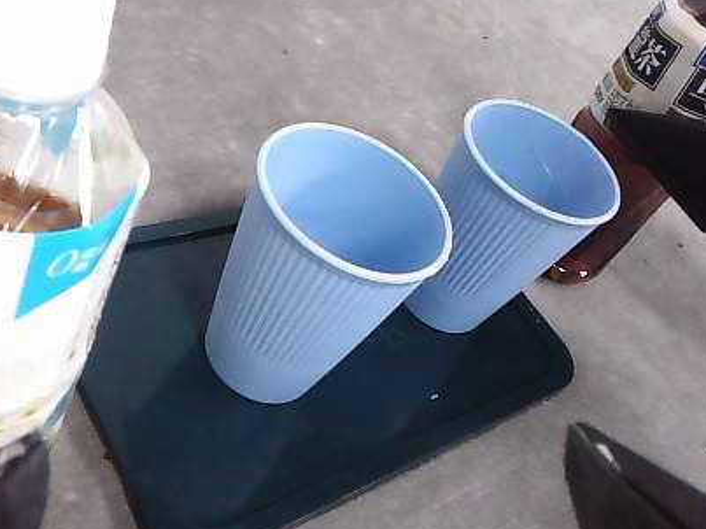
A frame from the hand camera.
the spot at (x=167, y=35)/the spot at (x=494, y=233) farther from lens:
the spot at (x=167, y=35)
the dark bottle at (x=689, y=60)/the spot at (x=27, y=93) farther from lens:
the dark bottle at (x=689, y=60)
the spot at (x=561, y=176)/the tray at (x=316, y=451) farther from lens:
the spot at (x=561, y=176)
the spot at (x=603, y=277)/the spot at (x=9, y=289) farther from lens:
the spot at (x=603, y=277)
